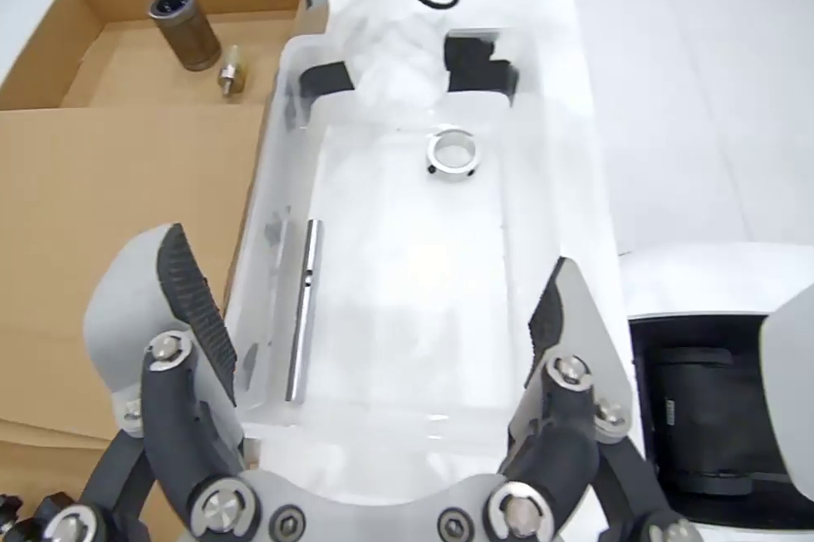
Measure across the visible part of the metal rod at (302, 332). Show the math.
True size ≈ 15.1 cm
Edges: (294, 402), (317, 219)
Size in pixels = √((317 − 294)² + (402 − 219)²) = 184 px
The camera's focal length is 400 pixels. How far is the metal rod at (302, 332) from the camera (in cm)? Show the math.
Distance = focal length × true size ÷ size in pixels = 400 × 15.1 ÷ 184 = 32.8 cm
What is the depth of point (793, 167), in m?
1.044
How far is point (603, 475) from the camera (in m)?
0.080
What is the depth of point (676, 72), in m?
1.203
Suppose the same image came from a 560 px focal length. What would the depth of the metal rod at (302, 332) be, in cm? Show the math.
Distance = focal length × true size ÷ size in pixels = 560 × 15.1 ÷ 184 = 46.0 cm
